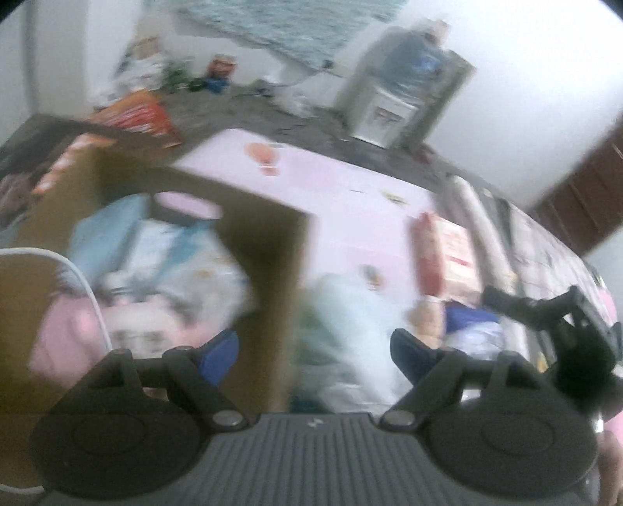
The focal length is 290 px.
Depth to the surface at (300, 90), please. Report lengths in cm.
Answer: 152cm
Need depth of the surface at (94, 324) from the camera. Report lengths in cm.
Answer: 22cm
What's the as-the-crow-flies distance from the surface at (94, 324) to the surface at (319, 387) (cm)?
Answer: 23cm
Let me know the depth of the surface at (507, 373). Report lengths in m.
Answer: 0.07m
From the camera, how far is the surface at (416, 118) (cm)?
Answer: 156cm
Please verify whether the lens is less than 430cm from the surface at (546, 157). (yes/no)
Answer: yes
